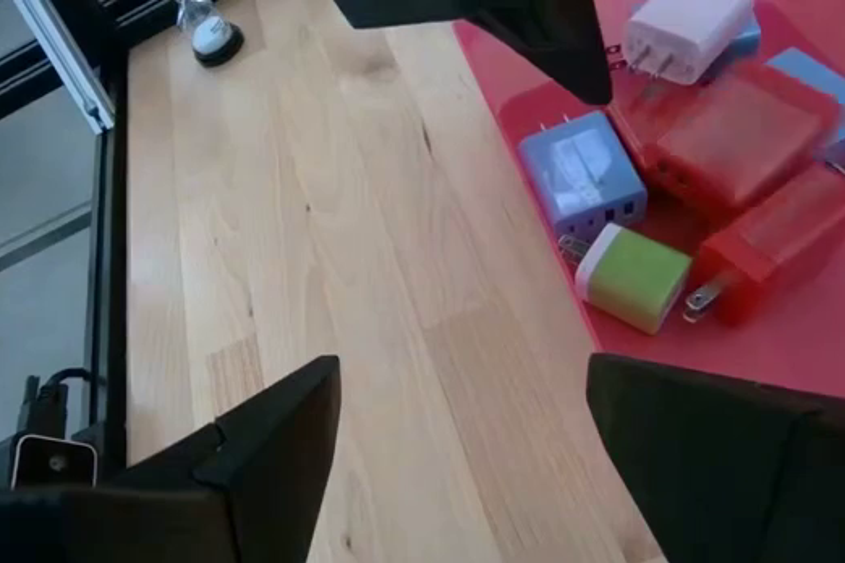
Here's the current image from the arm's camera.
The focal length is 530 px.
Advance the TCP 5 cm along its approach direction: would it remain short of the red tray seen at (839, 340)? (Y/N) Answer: Y
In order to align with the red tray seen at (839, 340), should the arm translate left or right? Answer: right
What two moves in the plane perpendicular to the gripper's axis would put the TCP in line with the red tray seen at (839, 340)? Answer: 16.0 cm right, 3.9 cm down
